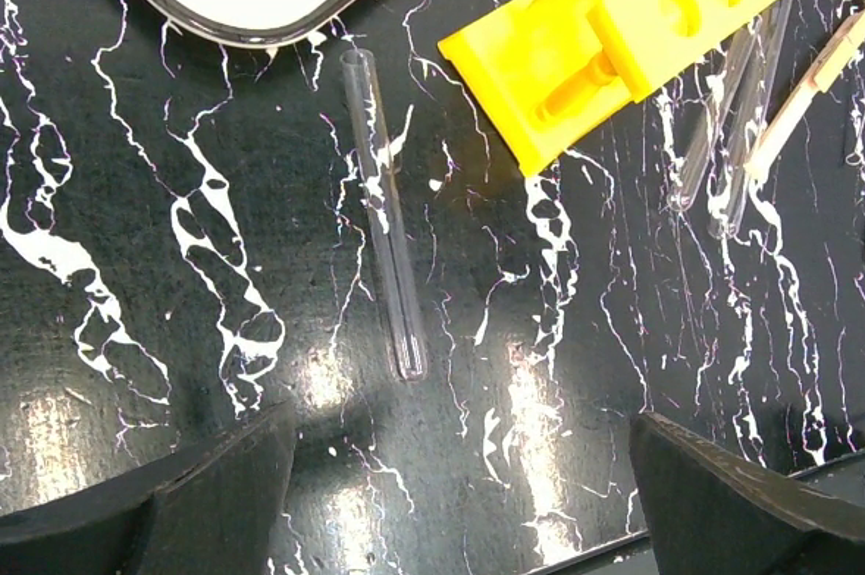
What is the depth gap between the gripper fingertips and the wooden-handled brush, along the approach direction only? Give it in cm.
Answer:
about 33.1 cm
In the left-right direction, how far is the wooden-handled brush from the fingers? Give it in cm.
Answer:
right: 25.6 cm
